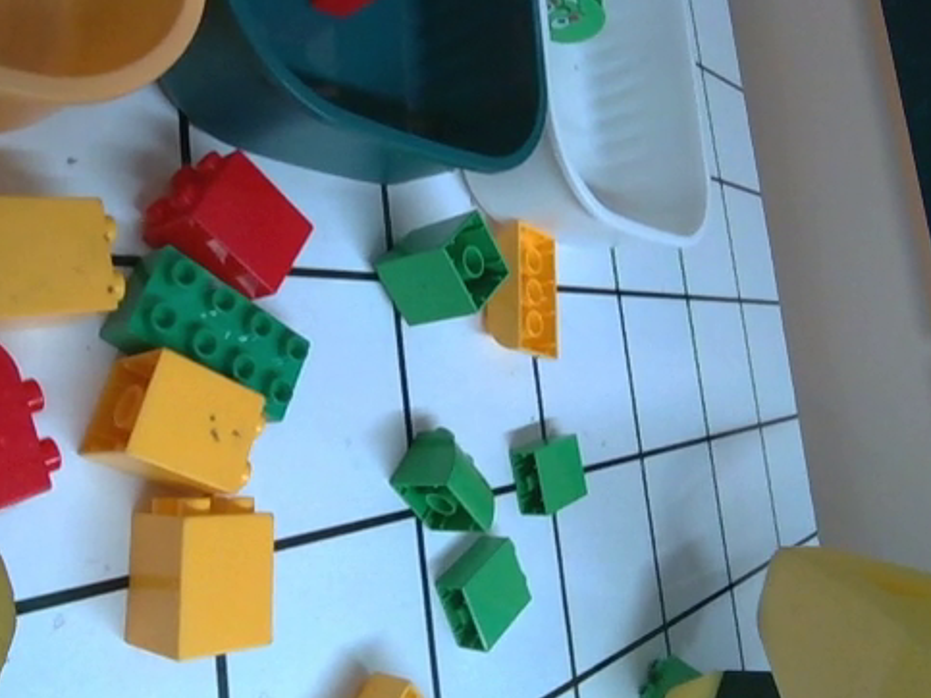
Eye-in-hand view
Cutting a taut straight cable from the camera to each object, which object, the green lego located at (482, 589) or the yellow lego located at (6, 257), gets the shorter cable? the yellow lego
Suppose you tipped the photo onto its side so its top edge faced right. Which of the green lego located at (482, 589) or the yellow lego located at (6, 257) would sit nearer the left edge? the green lego
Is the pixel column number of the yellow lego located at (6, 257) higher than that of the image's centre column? no
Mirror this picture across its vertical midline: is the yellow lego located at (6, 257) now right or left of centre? right
